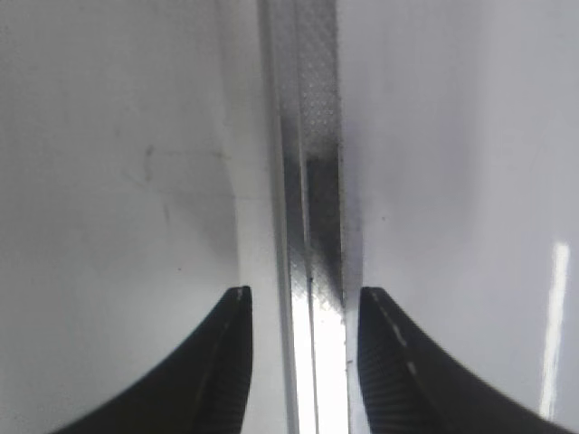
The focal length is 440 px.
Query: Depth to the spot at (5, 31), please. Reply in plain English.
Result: The distance from the camera to the spot at (5, 31) is 11.1 centimeters.
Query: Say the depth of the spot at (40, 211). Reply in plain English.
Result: Along the camera's viewing axis, the spot at (40, 211) is 12.3 centimeters out.
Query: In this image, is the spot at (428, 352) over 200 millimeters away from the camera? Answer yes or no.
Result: no
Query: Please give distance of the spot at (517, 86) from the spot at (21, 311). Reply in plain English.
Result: The estimated distance from the spot at (21, 311) to the spot at (517, 86) is 15.4 centimeters.
